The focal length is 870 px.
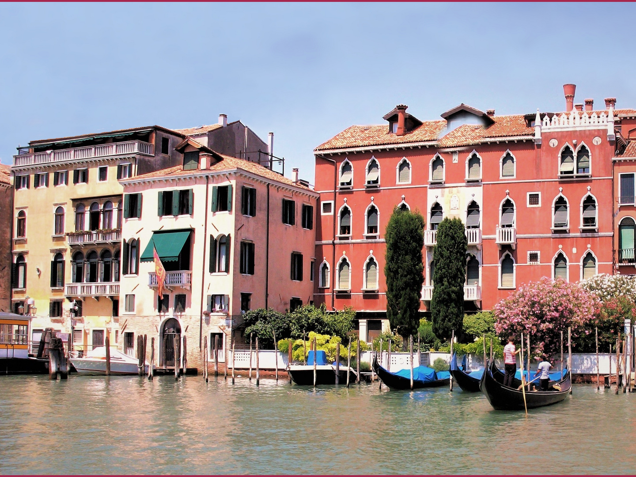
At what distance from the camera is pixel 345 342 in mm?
32001

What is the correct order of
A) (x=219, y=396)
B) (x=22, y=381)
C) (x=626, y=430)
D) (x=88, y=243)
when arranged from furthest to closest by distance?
(x=88, y=243) > (x=22, y=381) > (x=219, y=396) > (x=626, y=430)

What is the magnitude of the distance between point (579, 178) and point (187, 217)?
14.7 meters

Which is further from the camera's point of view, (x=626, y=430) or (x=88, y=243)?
(x=88, y=243)

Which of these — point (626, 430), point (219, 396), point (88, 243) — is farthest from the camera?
point (88, 243)

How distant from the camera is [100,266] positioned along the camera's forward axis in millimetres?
36493

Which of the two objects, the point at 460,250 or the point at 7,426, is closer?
the point at 7,426

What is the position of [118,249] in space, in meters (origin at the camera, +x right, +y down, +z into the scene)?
(-8.26, 0.45, 36.06)

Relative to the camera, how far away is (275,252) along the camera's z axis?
1356 inches

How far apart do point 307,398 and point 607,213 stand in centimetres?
1370

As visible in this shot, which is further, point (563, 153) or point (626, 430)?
point (563, 153)

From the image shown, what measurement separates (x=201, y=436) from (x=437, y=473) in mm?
5425

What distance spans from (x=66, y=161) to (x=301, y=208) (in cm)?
1058

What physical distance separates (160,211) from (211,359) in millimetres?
6245

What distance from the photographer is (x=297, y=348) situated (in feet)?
101

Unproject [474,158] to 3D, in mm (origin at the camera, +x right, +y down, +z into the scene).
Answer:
(5958, -3033, 33223)

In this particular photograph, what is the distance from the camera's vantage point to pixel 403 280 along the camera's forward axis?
31252 mm

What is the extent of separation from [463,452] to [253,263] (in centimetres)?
1915

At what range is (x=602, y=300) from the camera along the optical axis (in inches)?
1123

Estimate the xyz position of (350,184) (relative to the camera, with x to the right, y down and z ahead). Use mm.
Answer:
(1298, -2192, 35376)

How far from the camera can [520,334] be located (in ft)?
92.0

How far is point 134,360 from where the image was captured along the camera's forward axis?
107ft

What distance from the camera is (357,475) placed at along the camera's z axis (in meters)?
13.0
